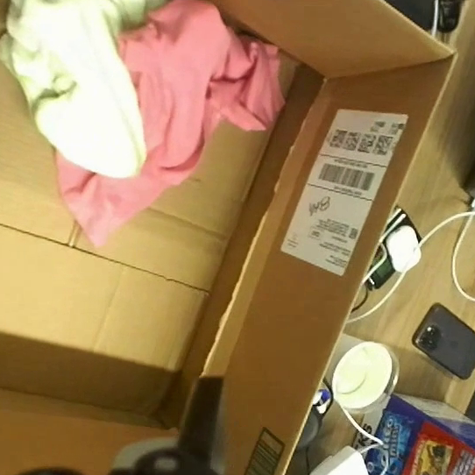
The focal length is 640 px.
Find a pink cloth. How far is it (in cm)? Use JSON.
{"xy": [203, 72], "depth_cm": 61.6}
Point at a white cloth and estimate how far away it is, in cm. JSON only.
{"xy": [55, 47], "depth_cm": 55.6}
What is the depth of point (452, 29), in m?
0.833
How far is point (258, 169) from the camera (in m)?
0.749
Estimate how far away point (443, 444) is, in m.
0.845
